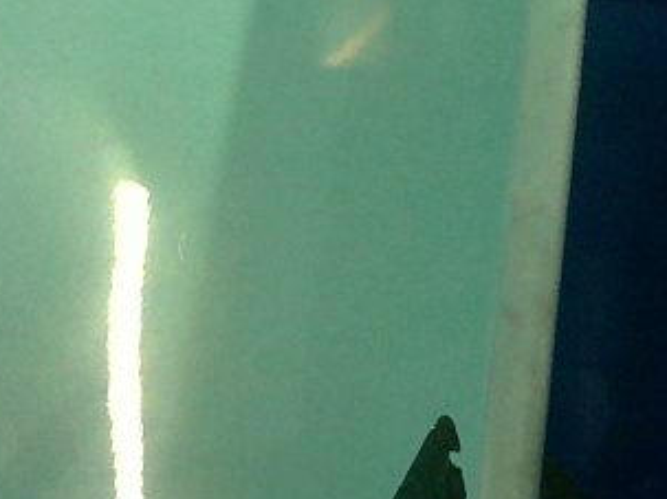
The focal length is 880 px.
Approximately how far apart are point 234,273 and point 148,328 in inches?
0.77

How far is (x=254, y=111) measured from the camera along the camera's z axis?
6.70 inches

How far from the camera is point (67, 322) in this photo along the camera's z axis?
0.571 feet

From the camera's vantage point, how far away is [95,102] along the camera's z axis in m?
0.180

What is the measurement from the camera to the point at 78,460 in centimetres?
16.8

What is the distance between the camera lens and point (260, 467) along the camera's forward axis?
0.515ft

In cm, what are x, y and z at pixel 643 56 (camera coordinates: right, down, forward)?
(10.3, -6.5, 28.8)

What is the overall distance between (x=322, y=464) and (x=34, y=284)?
68mm

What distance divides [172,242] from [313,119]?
0.036 metres

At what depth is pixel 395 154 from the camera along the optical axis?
0.160 m

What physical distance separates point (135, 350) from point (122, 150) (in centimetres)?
3.9

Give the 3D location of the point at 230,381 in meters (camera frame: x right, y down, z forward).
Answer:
(-0.019, 0.024, 0.162)

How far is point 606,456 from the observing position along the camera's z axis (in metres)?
0.261

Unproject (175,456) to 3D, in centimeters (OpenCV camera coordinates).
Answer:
(-2.9, 3.8, 16.2)

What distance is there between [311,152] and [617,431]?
15.1 cm

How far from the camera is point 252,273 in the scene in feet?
0.541

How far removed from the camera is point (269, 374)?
160 millimetres

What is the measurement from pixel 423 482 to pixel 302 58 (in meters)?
0.105
